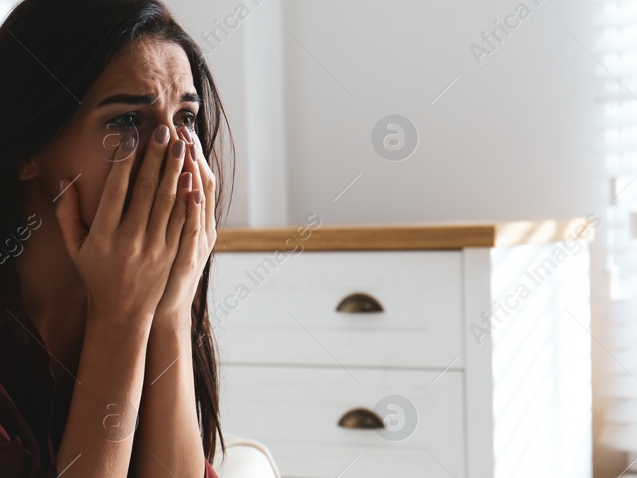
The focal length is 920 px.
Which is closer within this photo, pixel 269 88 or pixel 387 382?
pixel 387 382

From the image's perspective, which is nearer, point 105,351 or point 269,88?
point 105,351

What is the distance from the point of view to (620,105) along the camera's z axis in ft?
6.35

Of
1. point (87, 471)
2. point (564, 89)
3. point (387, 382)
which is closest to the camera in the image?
point (87, 471)

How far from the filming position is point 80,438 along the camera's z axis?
2.58 feet

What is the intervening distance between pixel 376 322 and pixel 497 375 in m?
0.21

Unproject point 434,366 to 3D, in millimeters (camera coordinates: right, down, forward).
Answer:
(184, 202, 1463)

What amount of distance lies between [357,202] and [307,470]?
0.76 meters

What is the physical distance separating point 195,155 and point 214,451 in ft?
1.33

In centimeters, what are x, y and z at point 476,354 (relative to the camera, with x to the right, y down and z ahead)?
(24, 18, 143)

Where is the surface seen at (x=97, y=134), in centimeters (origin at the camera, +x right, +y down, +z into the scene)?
(-21, -10, 85)

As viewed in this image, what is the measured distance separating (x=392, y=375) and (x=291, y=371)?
175mm

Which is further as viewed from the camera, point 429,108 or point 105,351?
point 429,108

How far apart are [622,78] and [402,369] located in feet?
2.80

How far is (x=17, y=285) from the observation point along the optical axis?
0.88 metres

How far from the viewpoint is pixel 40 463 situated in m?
0.78

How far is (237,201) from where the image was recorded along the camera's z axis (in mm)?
2019

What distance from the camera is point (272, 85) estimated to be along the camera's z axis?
214 cm

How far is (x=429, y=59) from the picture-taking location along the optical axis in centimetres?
206

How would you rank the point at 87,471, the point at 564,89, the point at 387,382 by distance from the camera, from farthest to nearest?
the point at 564,89 > the point at 387,382 > the point at 87,471

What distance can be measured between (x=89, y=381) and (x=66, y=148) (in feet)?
0.72

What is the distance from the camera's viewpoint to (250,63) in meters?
2.04

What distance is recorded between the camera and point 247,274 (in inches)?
62.0
